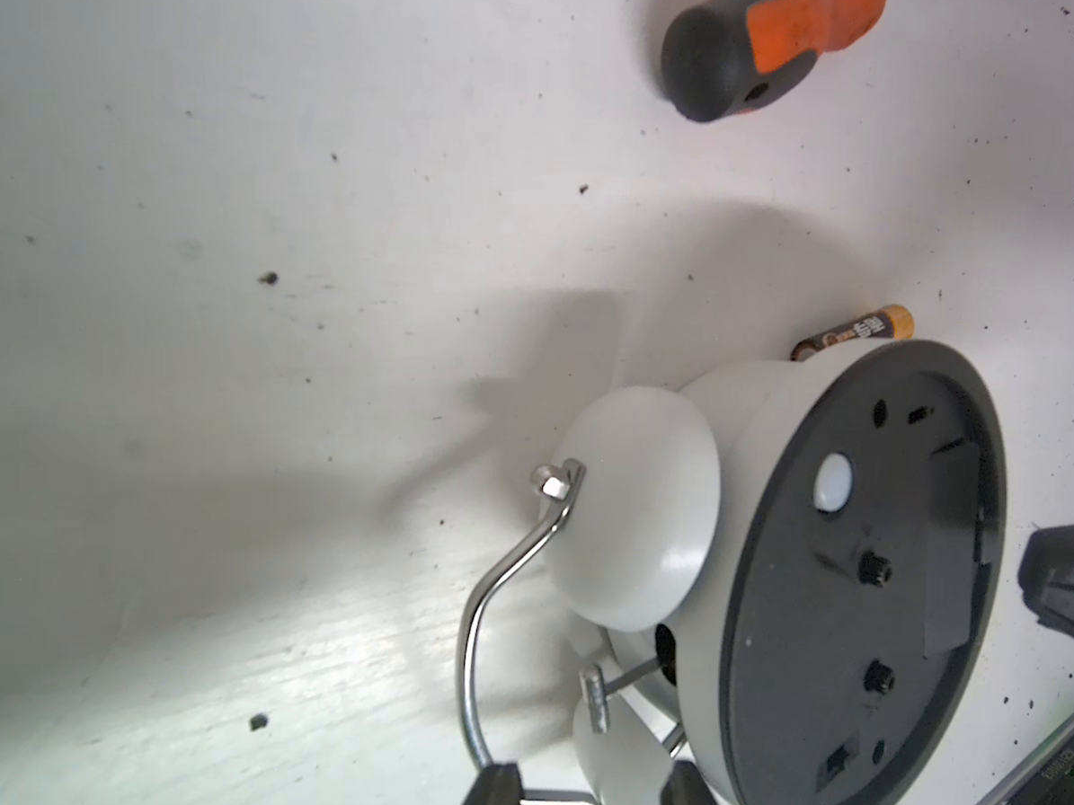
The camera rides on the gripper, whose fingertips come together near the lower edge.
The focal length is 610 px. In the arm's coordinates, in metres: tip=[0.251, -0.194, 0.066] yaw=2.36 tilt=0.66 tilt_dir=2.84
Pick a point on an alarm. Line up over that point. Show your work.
Alarm: at (843, 617)
Going straight down, the gripper lands at: (453, 640)
Gap right in the picture ≈ 0.074 m
Gap up in the picture ≈ 0.005 m
Picture right, in the arm's axes = (cos(yaw), sin(yaw)) = (cos(2.36), sin(2.36)) = (-0.710, 0.704)
Picture up, in the arm's axes = (-sin(yaw), cos(yaw)) = (-0.704, -0.710)
Move = gap right × picture right + gap up × picture up = 0.074 × (-0.710, 0.704) + 0.005 × (-0.704, -0.710) = (-0.056, 0.049) m
Target = tip + move = (0.251, -0.194) + (-0.056, 0.049) = (0.195, -0.145) m
Distance to move = √((-0.056)² + 0.049²) = 0.074 m
Already lined up (within 0.02 m)? 0.074 ≥ 0.02, so no
